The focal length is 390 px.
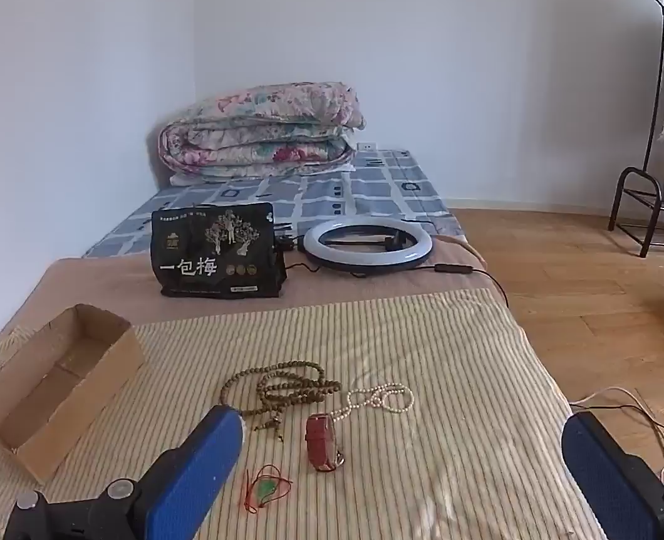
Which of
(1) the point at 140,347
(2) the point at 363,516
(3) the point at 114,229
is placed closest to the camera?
(2) the point at 363,516

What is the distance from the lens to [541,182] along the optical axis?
178.7 cm

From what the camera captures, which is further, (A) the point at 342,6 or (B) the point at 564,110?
(B) the point at 564,110

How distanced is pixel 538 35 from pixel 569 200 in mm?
928

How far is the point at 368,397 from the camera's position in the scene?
1.404 ft

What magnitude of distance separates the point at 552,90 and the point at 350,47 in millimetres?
1005

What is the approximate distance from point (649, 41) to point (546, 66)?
0.733m

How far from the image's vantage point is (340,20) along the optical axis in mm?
1479

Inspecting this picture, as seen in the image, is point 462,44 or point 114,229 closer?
point 114,229

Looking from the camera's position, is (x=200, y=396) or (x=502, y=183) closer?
(x=200, y=396)

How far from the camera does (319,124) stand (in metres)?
1.263

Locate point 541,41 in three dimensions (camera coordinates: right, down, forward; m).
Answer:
(0.948, -1.147, 1.428)

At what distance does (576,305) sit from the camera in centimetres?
109.0

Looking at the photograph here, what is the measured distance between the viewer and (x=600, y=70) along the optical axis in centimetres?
143.8

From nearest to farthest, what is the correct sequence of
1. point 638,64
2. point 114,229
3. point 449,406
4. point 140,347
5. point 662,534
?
point 662,534, point 449,406, point 140,347, point 114,229, point 638,64

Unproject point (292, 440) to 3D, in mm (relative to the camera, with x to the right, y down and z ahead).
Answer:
(-47, 179, 383)

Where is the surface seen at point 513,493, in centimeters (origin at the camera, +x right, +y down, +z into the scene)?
(16.5, 21.3, 29.0)

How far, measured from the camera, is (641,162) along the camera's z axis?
163.6 centimetres

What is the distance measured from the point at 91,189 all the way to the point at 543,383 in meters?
1.177

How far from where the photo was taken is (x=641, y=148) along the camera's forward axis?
1.594 m

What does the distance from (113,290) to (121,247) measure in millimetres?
284

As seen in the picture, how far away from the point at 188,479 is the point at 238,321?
51.0 centimetres

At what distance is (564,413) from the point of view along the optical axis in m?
0.375
